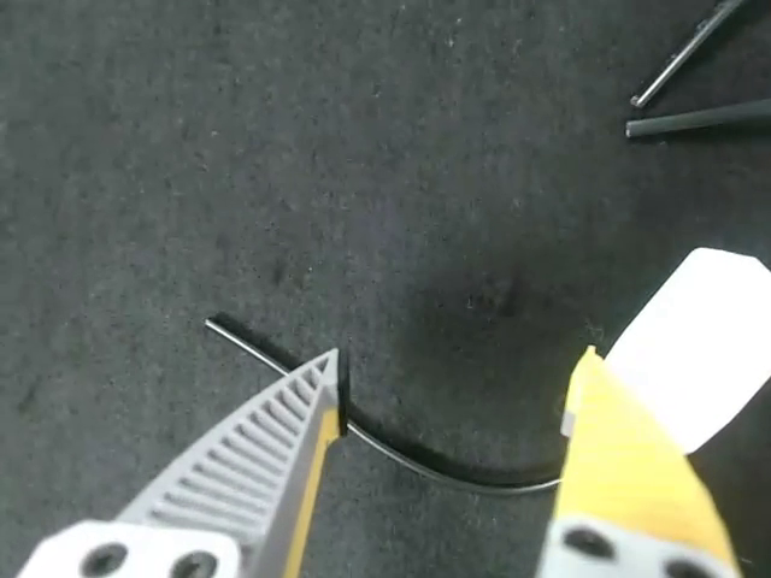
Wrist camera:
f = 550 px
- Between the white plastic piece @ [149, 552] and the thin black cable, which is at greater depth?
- The thin black cable, I'd say.
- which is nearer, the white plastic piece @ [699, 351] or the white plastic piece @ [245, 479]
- The white plastic piece @ [245, 479] sits closer.
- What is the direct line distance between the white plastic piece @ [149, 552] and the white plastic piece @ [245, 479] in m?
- approx 0.020 m
